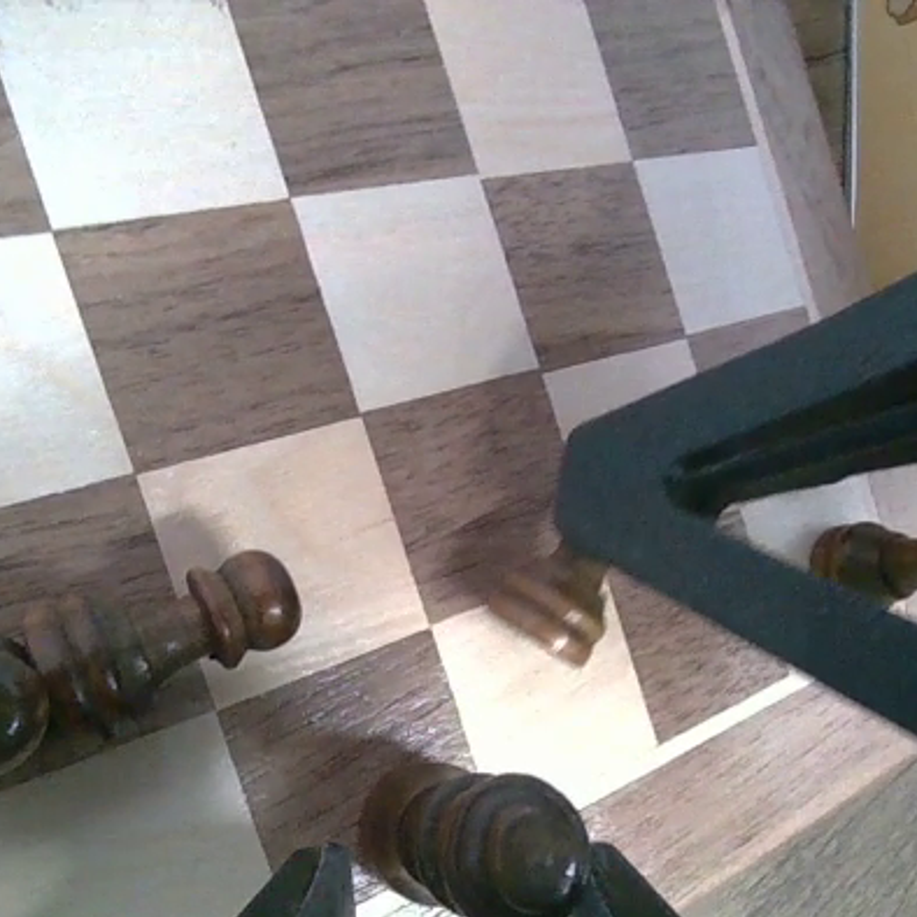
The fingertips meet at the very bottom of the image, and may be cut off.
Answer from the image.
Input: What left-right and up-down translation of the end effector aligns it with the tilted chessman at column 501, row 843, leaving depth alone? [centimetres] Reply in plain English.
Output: Just 0.4 cm to the right and 1.3 cm up.
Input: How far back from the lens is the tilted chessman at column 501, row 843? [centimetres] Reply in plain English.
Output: I'd estimate 8.4 cm.
